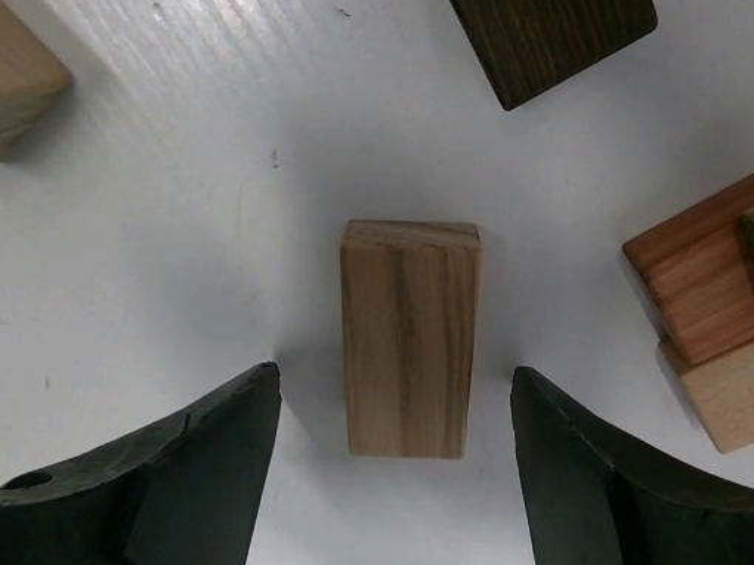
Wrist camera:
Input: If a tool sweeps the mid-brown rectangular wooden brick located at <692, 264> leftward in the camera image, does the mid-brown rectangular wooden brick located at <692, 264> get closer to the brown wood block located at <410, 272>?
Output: yes
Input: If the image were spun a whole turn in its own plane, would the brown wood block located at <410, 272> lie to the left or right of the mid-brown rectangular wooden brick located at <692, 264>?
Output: left
